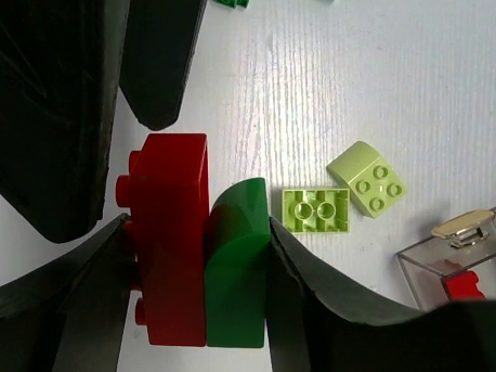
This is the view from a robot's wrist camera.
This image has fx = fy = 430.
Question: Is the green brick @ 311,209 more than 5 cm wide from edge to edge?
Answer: Nope.

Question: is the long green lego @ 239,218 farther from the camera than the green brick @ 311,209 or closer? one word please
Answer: closer

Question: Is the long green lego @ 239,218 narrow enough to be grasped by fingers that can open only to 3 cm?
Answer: Yep.

